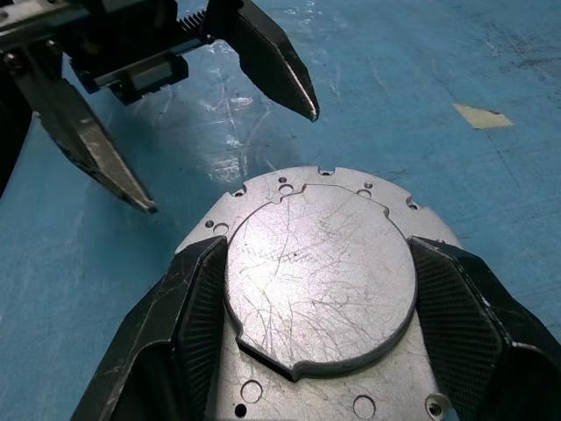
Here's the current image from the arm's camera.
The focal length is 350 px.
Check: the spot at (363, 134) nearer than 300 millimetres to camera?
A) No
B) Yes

B)

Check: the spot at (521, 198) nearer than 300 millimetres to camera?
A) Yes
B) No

A)

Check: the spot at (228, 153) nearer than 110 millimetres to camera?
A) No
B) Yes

A)

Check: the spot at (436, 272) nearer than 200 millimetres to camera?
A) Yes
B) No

A)

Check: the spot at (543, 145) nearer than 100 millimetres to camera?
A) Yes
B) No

B)

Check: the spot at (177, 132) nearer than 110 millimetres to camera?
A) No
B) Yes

A)

